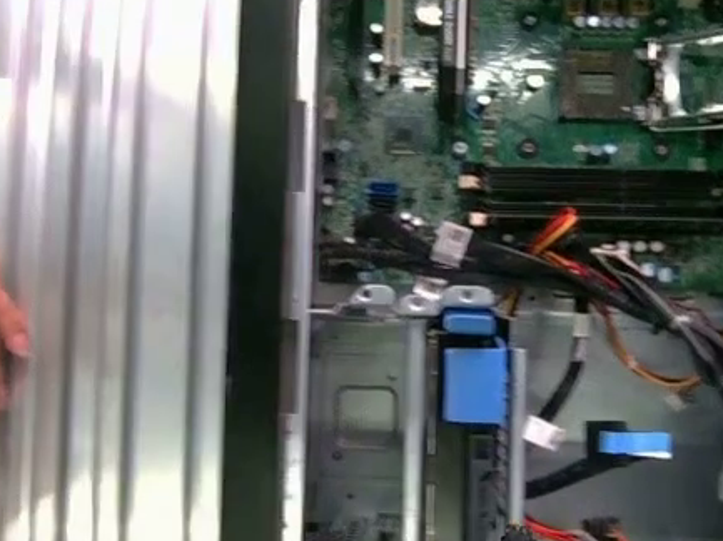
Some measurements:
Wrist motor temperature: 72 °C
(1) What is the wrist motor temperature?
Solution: 72 °C
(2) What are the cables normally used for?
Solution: They carry power or data between the computer's parts.
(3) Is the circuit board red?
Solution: No, the circuit board is green.
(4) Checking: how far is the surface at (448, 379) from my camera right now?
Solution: About 23.1 centimeters from the camera.
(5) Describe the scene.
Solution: The inside of an open computer case is seen from above, with a green circuit board at the top right and bundles of cables running across it. Blue plastic parts and metal rails sit below the board. On the left is a ridged, shiny metallic surface, with part of a hand at the far left edge.
